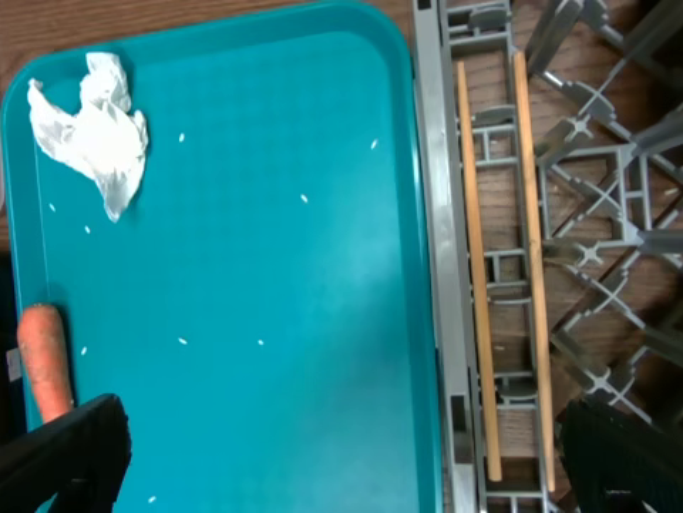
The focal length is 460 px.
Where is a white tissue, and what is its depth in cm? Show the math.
Location: (96, 140)
Edges: (53, 158), (144, 118)
Apparent span = sqrt((144 - 53)^2 + (158 - 118)^2) = 99 px
Actual span ≈ 6.4 cm
Depth = focal length * actual span / apparent span = 460 * 6.4 / 99 = 29.7 cm
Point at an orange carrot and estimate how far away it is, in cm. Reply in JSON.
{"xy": [41, 339], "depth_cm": 32.3}
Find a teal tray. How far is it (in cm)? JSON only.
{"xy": [282, 408], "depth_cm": 31.1}
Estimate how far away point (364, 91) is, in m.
0.293
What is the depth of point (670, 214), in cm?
24.8
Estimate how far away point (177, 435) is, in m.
0.329
